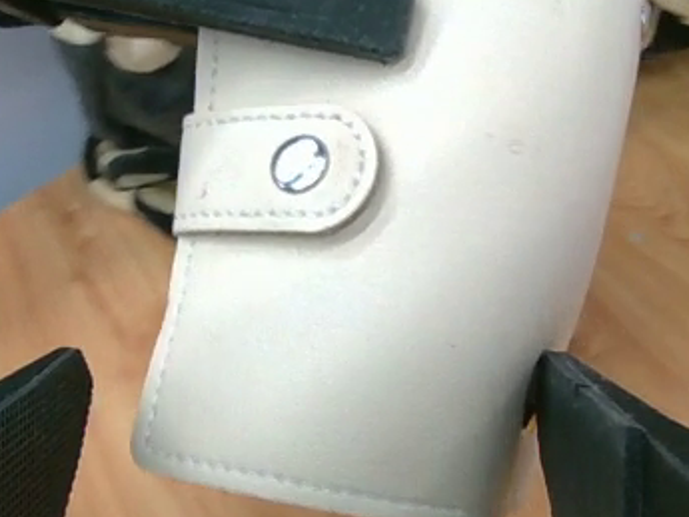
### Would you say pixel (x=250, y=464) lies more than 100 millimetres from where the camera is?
yes

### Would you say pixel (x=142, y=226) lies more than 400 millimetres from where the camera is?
yes

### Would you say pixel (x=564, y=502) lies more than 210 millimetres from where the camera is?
no

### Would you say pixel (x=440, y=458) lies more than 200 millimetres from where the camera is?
no

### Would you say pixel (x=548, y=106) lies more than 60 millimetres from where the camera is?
yes

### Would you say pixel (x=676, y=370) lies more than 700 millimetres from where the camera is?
no

